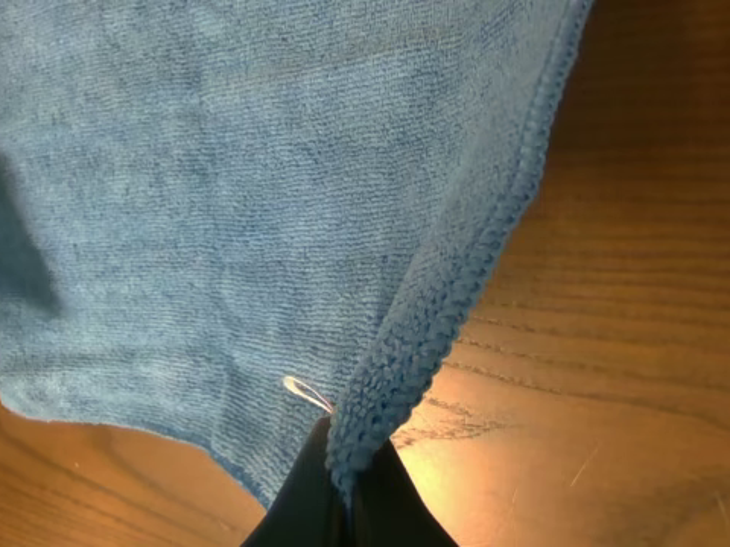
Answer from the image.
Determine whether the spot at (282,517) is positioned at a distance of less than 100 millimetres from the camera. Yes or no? Yes
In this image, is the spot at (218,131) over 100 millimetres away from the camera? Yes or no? Yes
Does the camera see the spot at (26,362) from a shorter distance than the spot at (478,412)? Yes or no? No
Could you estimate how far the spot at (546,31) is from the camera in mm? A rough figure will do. 132 millimetres
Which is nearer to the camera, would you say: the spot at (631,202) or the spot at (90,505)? The spot at (631,202)
